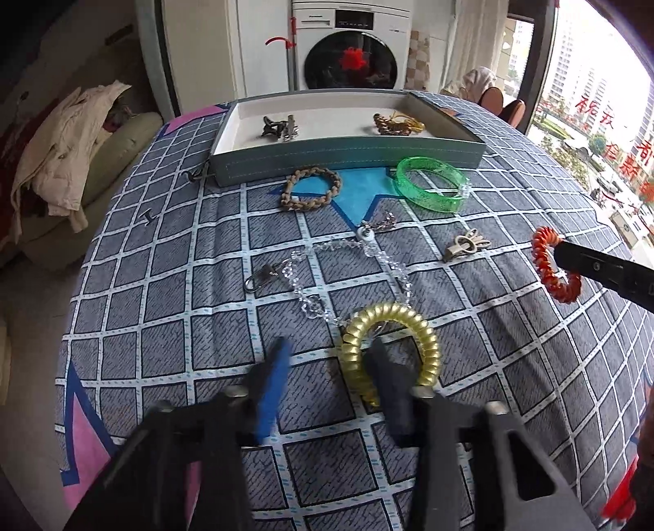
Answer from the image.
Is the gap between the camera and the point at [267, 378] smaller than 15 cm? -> yes
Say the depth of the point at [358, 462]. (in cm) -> around 9.7 cm
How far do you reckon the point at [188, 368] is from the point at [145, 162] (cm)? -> around 33.7 cm
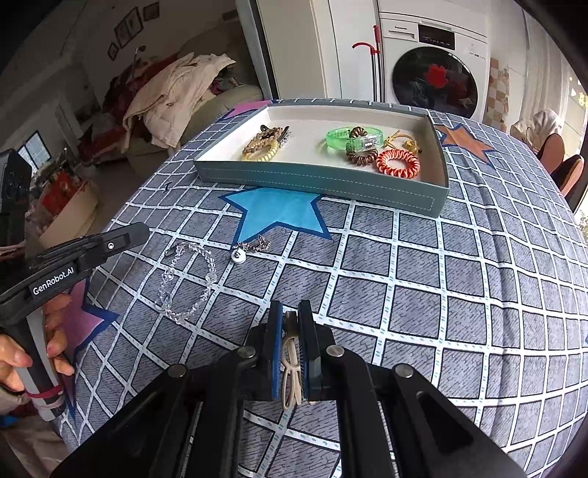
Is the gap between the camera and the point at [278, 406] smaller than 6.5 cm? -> no
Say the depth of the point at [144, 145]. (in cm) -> around 101.0 cm
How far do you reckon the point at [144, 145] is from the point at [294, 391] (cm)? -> around 140.8 cm
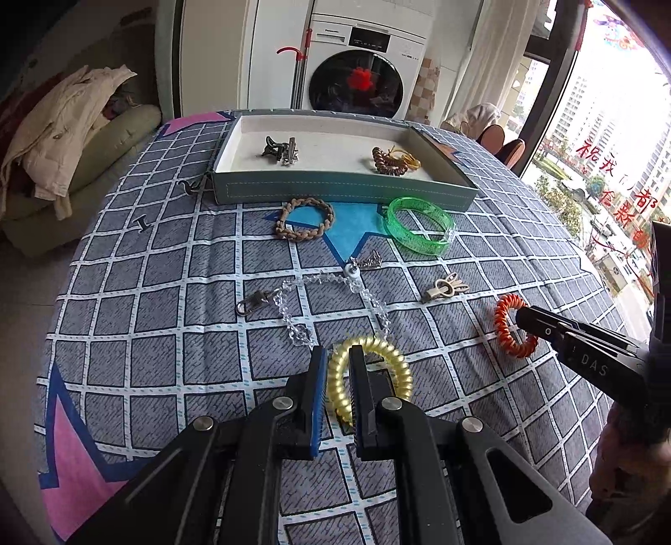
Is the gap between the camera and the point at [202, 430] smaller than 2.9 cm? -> no
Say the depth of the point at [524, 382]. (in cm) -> around 16.0 cm
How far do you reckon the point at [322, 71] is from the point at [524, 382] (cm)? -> around 140.5 cm
